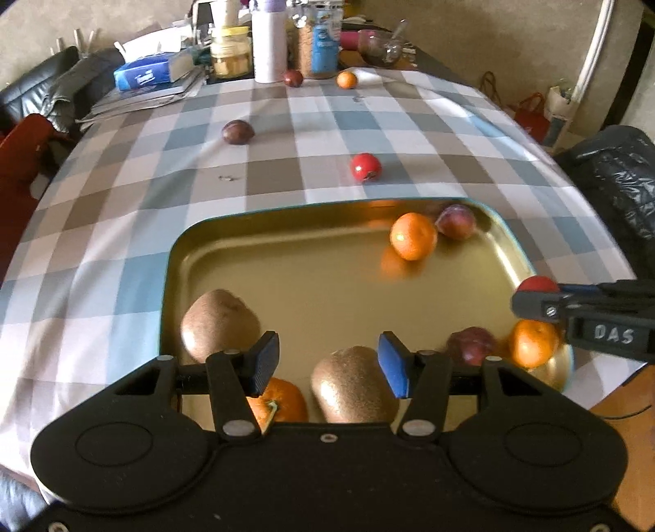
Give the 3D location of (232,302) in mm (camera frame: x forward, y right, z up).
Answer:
(190, -63, -23)

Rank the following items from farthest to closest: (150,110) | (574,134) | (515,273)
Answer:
(574,134), (150,110), (515,273)

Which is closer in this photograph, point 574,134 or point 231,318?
point 231,318

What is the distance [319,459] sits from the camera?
5.2 centimetres

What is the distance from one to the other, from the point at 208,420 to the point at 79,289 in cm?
19.6

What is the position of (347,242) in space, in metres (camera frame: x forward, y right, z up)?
(0.275, 0.016, 0.022)

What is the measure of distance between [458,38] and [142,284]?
1.996m

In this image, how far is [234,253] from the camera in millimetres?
259

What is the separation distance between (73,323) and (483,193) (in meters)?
0.475

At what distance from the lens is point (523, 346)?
19.7 cm

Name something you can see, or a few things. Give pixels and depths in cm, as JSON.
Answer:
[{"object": "kiwi", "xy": [352, 389], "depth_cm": 16.3}]

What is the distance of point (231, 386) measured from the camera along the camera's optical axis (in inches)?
3.03

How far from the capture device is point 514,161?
1.318ft

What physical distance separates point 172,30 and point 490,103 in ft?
2.336

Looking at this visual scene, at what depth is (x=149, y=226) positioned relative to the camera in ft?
0.918

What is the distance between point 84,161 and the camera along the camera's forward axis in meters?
0.359

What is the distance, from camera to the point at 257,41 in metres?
0.439

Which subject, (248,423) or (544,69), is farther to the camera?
(544,69)
